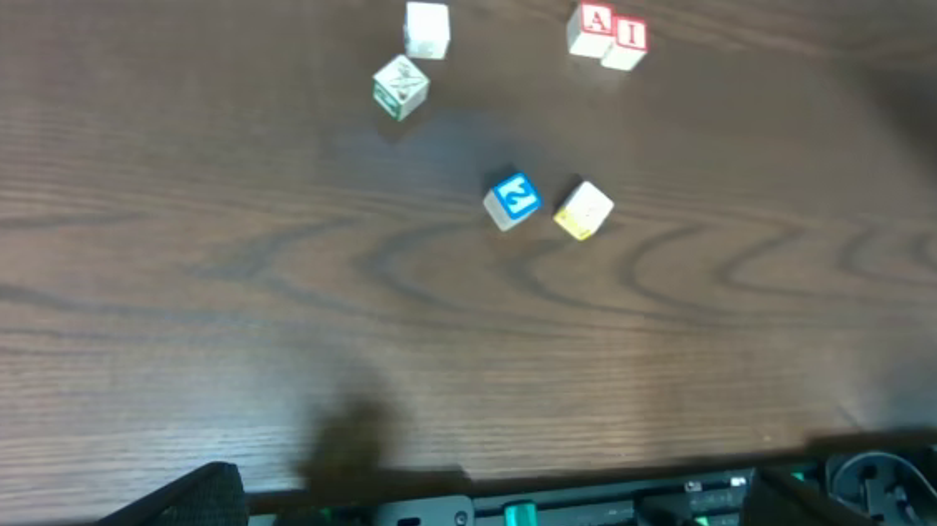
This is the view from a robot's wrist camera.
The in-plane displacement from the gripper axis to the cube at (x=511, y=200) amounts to 1.7 centimetres right and 4.0 centimetres down.
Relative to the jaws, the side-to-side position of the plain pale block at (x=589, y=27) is 8.4 centimetres right.
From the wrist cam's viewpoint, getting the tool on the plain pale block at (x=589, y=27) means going up.
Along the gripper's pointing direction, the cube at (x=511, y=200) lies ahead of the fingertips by 32.8 centimetres.
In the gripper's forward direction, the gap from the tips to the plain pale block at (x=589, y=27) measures 43.2 centimetres.
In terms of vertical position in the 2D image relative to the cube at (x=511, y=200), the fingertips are further down.
